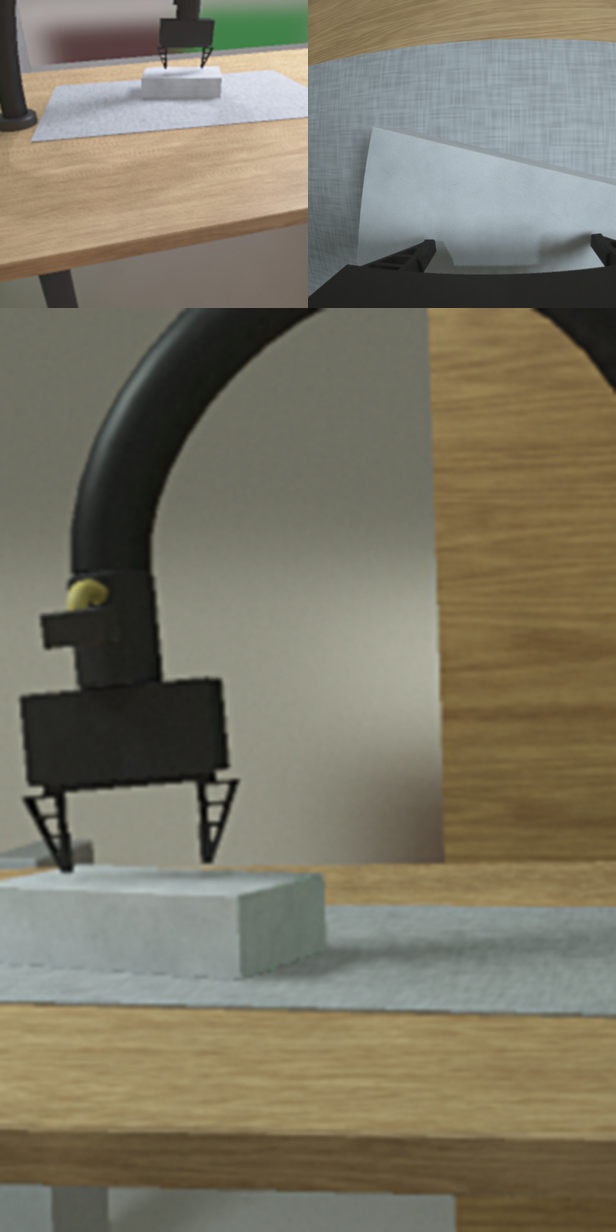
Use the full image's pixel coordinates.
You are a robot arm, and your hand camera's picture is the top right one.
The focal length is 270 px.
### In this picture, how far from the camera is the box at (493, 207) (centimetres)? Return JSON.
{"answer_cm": 15.6}

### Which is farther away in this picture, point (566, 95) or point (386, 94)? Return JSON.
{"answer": "point (386, 94)"}

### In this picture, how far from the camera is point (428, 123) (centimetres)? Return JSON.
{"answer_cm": 22.0}

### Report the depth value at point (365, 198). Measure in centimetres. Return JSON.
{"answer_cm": 17.8}

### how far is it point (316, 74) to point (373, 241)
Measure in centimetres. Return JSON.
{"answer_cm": 18.5}

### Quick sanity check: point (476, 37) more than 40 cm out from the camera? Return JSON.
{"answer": false}

